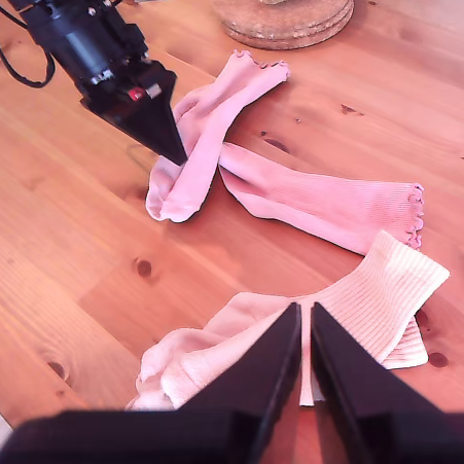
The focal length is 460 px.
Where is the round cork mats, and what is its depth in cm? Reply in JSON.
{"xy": [286, 12], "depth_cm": 56.1}
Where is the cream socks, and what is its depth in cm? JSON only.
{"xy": [373, 299], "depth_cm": 34.9}
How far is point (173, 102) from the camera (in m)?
0.520
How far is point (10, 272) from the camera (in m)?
0.397
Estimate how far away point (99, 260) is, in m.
0.400
